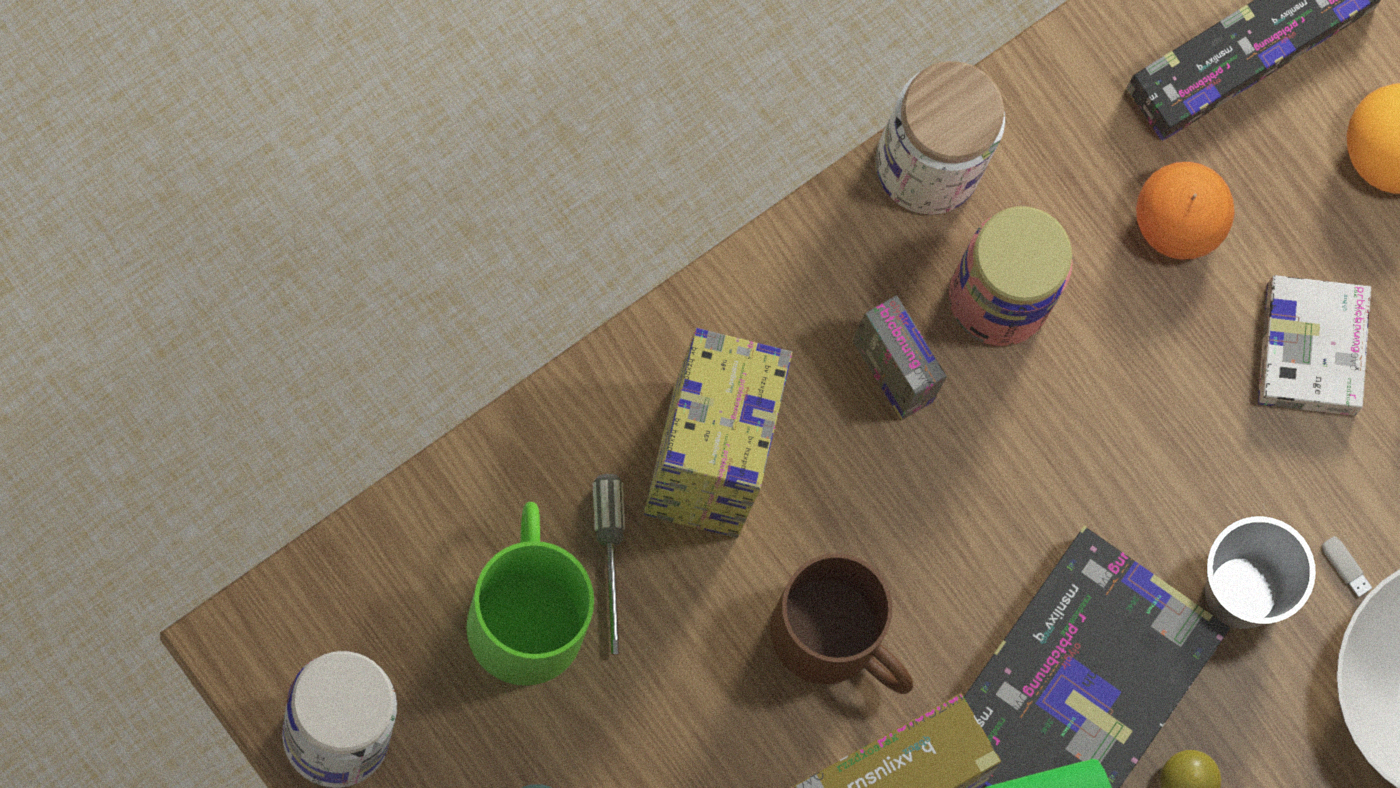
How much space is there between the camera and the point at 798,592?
4440 mm

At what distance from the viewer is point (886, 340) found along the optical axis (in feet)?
14.474

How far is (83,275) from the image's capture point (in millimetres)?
5346

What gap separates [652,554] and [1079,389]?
0.331 metres

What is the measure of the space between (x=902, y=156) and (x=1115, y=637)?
1.211 ft

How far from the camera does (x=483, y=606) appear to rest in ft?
14.492

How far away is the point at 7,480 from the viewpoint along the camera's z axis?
5299 millimetres

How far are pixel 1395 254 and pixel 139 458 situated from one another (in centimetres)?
125.2

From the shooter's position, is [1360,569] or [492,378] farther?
[492,378]

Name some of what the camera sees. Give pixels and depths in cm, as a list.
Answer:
- mug (836, 623): 443.8 cm
- box (899, 357): 441.0 cm

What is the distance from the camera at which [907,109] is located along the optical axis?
14.392ft

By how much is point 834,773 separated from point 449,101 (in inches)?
56.03

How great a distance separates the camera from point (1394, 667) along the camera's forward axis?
4.466 metres

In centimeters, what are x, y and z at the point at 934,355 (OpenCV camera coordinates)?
(16.7, -2.7, 449.5)

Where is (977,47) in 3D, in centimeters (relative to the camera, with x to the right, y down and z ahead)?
(24.1, -30.1, 546.8)

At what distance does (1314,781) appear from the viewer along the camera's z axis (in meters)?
4.447

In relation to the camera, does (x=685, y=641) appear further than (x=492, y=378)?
No
